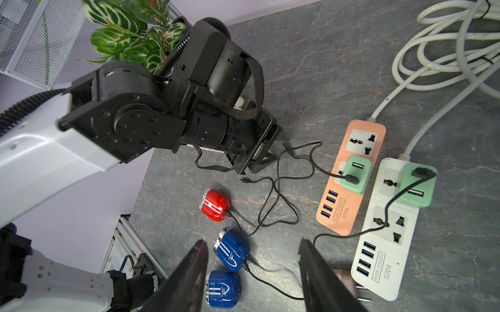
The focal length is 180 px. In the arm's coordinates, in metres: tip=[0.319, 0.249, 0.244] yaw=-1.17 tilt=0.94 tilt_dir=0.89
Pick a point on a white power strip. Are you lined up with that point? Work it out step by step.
White power strip: pixel (377, 269)
Going straight down, the gripper lands at: (329, 228)
Gap right in the image ≈ 0.055 m
Gap up in the image ≈ -0.040 m
Image right, in the arm's axes = (cos(yaw), sin(yaw)) = (cos(-1.17), sin(-1.17)) = (0.390, -0.921)
Image up, in the arm's axes = (-sin(yaw), cos(yaw)) = (0.921, 0.390)
Move = gap right × image right + gap up × image up = 0.055 × (0.390, -0.921) + (-0.040) × (0.921, 0.390) = (-0.015, -0.066) m
New position = tip + move = (0.319, 0.249) + (-0.015, -0.066) = (0.304, 0.183) m
Length of the move = √((-0.015)² + (-0.066)²) = 0.068 m
Lined up (within 0.02 m)? 0.068 ≥ 0.02, so no
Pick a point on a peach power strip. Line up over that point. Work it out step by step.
Peach power strip: pixel (365, 133)
Going straight down, the gripper lands at: (329, 228)
Gap right in the image ≈ 0.071 m
Gap up in the image ≈ 0.125 m
Image right, in the arm's axes = (cos(yaw), sin(yaw)) = (cos(-1.17), sin(-1.17)) = (0.390, -0.921)
Image up, in the arm's axes = (-sin(yaw), cos(yaw)) = (0.921, 0.390)
Move = gap right × image right + gap up × image up = 0.071 × (0.390, -0.921) + 0.125 × (0.921, 0.390) = (0.143, -0.017) m
New position = tip + move = (0.319, 0.249) + (0.143, -0.017) = (0.462, 0.232) m
Length of the move = √(0.143² + (-0.017)²) = 0.144 m
Lined up before the move (within 0.02 m)? 0.144 ≥ 0.02, so no
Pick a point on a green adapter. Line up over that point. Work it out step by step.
Green adapter: pixel (358, 166)
Going straight down, the gripper lands at: (329, 228)
Gap right in the image ≈ 0.055 m
Gap up in the image ≈ 0.077 m
Image right, in the arm's axes = (cos(yaw), sin(yaw)) = (cos(-1.17), sin(-1.17)) = (0.390, -0.921)
Image up, in the arm's axes = (-sin(yaw), cos(yaw)) = (0.921, 0.390)
Move = gap right × image right + gap up × image up = 0.055 × (0.390, -0.921) + 0.077 × (0.921, 0.390) = (0.092, -0.021) m
New position = tip + move = (0.319, 0.249) + (0.092, -0.021) = (0.411, 0.228) m
Length of the move = √(0.092² + (-0.021)²) = 0.094 m
Lined up before the move (within 0.02 m)? 0.094 ≥ 0.02, so no
